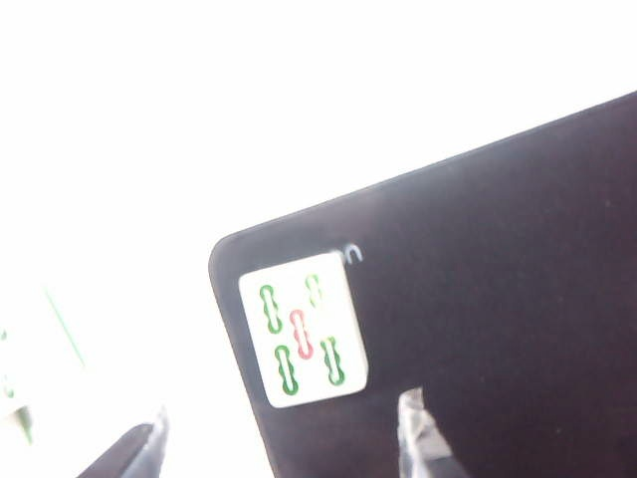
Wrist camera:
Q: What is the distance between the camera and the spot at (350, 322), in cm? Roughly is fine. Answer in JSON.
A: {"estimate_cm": 14}
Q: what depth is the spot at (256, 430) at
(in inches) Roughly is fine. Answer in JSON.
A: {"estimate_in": 7}
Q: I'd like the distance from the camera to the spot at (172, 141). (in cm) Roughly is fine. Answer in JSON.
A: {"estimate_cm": 18}
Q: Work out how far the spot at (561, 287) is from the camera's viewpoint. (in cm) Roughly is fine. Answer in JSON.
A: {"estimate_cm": 15}
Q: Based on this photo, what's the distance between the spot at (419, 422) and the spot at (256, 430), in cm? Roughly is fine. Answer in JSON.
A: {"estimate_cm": 11}
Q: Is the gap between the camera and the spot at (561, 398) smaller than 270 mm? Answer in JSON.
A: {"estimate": true}
